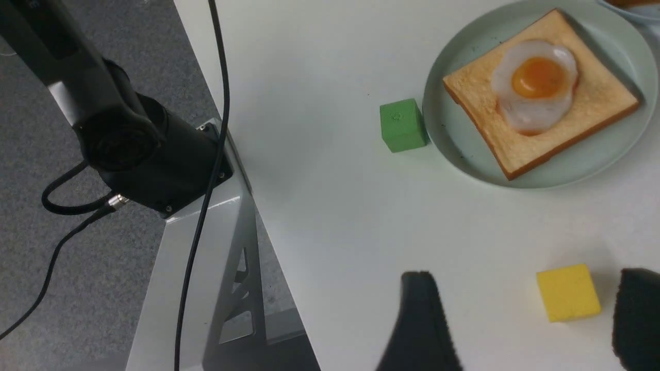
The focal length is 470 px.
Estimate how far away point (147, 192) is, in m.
0.49
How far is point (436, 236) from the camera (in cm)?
41.6
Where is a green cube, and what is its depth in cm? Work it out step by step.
Location: (402, 121)
Edge pixels: (396, 101), (407, 149)
Apparent size = √((407 − 396)² + (149 − 101)²) = 49 px
Real size ≈ 4.6 cm
Distance from the camera = focal length × real size / apparent size = 470 × 4.6 / 49 = 44.1 cm
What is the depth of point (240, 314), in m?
0.63
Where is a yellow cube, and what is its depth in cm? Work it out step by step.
Location: (567, 289)
Edge pixels: (563, 267), (574, 319)
Apparent size = √((574 − 563)² + (319 − 267)²) = 53 px
Real size ≈ 3.6 cm
Distance from the camera = focal length × real size / apparent size = 470 × 3.6 / 53 = 31.9 cm
